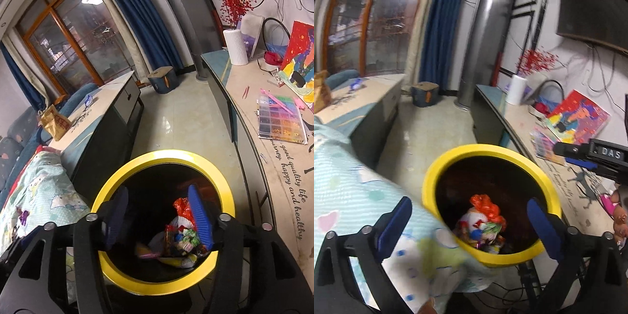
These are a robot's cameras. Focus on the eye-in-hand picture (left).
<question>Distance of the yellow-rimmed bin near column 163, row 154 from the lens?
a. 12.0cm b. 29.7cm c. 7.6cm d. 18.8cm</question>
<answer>b</answer>
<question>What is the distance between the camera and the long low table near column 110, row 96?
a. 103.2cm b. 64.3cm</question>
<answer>a</answer>
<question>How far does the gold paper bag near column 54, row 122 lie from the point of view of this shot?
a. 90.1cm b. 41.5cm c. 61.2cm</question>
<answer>a</answer>
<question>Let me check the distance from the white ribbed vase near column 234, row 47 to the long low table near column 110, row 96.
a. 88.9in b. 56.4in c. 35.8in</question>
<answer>c</answer>
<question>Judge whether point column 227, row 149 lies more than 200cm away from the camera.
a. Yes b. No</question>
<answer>b</answer>
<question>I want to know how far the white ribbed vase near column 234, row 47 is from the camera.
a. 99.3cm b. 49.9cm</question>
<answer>b</answer>
